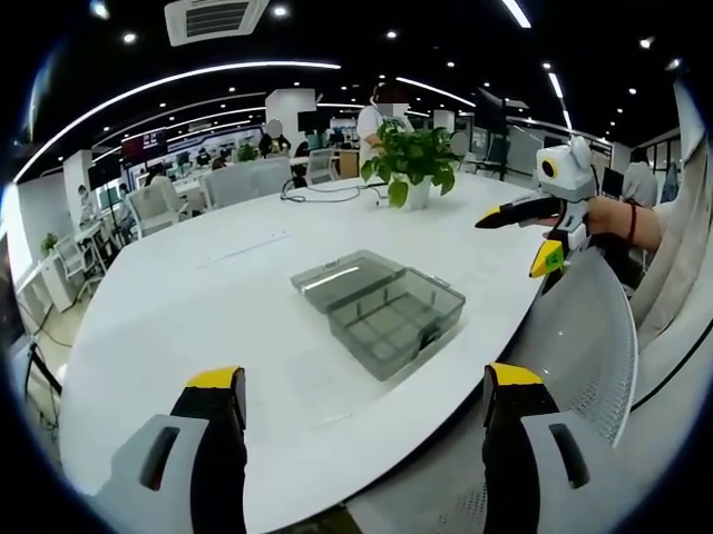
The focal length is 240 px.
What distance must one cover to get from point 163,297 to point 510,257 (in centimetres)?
82.4

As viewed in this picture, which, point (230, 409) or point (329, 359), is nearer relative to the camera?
point (230, 409)

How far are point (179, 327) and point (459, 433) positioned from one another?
447mm

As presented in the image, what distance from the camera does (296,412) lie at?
0.702 ft

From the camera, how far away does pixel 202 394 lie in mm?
68

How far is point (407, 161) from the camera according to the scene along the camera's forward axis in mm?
703

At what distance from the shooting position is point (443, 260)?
0.490 metres

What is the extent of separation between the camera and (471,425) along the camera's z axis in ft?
0.633

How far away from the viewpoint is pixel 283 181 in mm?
1212

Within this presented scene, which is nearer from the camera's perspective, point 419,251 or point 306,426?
point 306,426

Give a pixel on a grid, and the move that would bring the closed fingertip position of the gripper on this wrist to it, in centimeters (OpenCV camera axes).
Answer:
[387, 323], offset (3.2, 2.4, 21.9)

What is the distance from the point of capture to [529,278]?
1.386ft

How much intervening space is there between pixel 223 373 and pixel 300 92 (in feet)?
20.533

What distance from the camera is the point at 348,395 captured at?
0.236m

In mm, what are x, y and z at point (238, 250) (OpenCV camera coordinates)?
(-326, -41, 560)

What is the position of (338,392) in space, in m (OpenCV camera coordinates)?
(-0.028, 0.143, 0.240)

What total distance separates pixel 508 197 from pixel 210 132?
6.705 m

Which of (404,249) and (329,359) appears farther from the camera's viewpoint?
(404,249)
